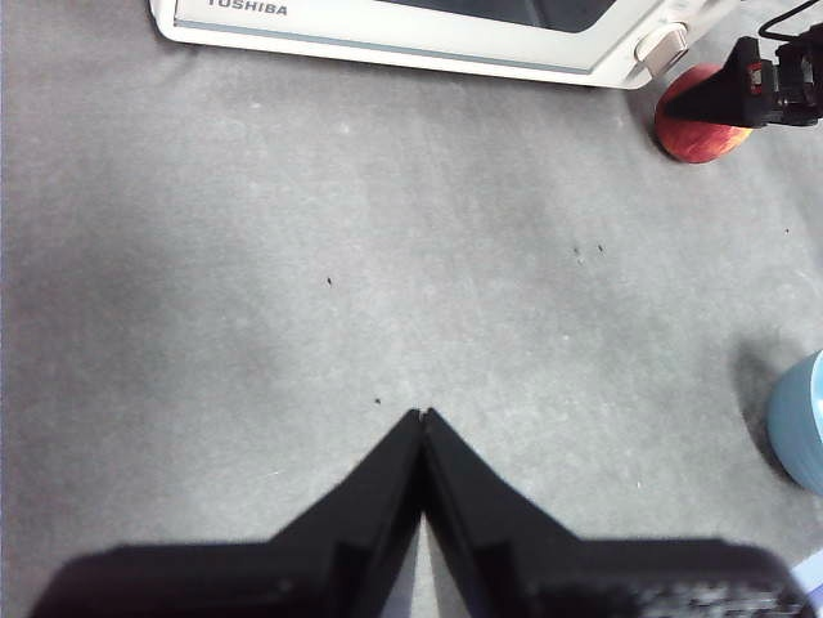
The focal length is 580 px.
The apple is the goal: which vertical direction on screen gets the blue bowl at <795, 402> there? up
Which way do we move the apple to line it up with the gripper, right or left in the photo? left
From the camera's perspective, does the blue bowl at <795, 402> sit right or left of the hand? right
